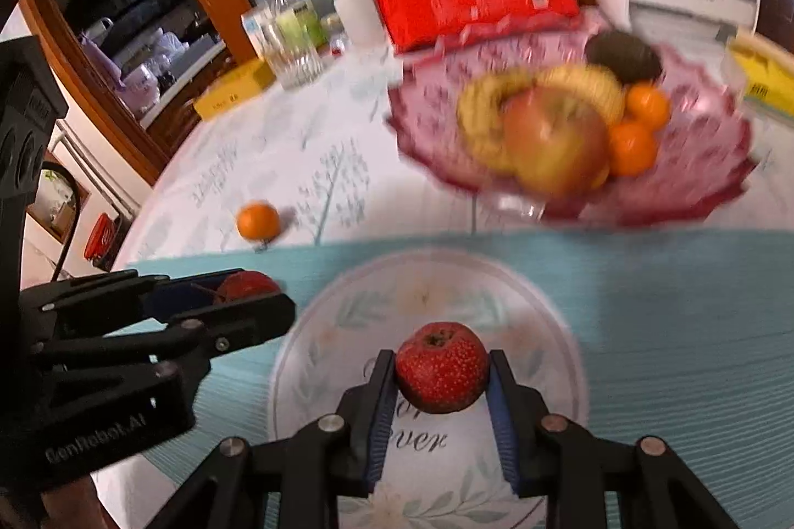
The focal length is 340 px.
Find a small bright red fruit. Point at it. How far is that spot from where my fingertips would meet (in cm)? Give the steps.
Where the fingertips would meet: pixel (443, 363), depth ≈ 12.9 cm
Small bright red fruit: pixel (444, 360), depth ≈ 10.3 cm
Ahead = object depth - fingertip depth = 10.3 - 12.9 = -2.6 cm
Right of the fingertips ≈ 0.0 cm
Down from the fingertips ≈ -0.8 cm
Total distance = √(ahead² + right² + down²) = √((-2.6)² + 0.0² + (-0.8)²) = 2.7 cm
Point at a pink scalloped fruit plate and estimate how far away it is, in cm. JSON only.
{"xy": [703, 165], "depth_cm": 16.8}
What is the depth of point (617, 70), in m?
0.205
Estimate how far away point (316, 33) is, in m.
0.466
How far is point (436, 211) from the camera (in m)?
0.249
